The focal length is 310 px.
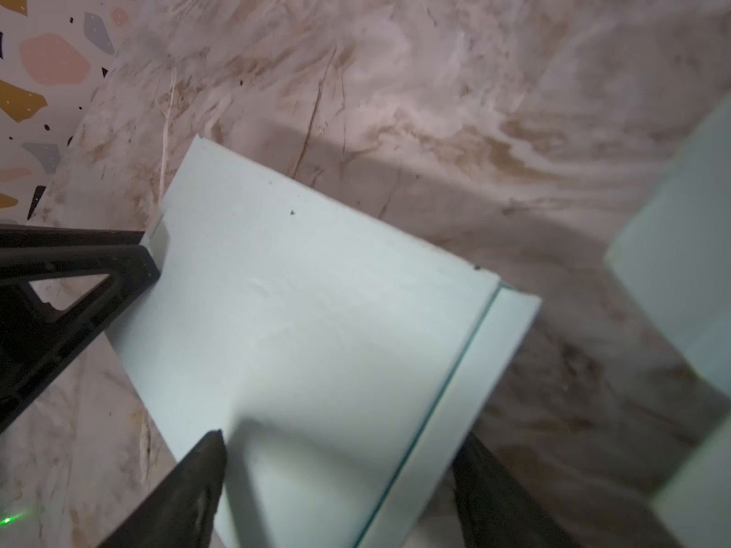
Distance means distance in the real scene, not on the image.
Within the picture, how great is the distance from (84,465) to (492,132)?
0.298 meters

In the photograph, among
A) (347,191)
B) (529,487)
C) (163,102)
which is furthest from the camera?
(163,102)

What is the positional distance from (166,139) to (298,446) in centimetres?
25.3

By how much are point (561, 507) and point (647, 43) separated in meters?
0.141

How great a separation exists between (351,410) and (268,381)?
0.097 ft

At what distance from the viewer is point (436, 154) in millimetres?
134

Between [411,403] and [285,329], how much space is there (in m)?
0.044

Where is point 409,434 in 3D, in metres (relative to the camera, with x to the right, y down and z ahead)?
(0.010, 0.035, 0.074)

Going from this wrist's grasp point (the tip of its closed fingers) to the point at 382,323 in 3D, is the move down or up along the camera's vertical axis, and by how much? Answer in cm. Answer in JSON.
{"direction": "up", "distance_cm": 3.7}

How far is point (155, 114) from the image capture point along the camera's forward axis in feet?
0.827

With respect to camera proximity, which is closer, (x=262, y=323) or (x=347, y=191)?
(x=262, y=323)

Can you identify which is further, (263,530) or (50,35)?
(50,35)

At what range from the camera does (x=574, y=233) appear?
0.107 metres

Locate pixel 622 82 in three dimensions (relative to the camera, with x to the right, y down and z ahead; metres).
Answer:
(0.085, -0.060, 0.112)

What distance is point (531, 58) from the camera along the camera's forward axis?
0.127m

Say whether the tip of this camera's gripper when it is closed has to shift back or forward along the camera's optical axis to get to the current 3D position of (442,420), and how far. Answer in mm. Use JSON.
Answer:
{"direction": "back", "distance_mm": 22}

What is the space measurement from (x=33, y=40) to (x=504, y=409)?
0.561 m

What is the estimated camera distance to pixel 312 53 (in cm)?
18.2

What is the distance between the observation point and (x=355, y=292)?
89mm

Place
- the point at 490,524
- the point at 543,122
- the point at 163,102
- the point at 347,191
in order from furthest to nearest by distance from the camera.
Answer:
the point at 163,102 > the point at 347,191 > the point at 543,122 > the point at 490,524

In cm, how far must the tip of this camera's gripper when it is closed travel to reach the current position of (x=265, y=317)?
4.4

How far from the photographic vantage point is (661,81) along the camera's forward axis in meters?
0.107

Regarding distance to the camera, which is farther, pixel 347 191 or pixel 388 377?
pixel 347 191

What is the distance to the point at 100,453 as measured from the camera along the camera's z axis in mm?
184

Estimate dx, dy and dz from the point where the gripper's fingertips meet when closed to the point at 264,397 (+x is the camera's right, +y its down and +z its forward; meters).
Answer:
(-0.022, -0.014, -0.001)

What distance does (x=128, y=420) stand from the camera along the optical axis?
179mm

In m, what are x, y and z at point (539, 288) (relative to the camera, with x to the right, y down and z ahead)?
(0.057, 0.004, 0.108)
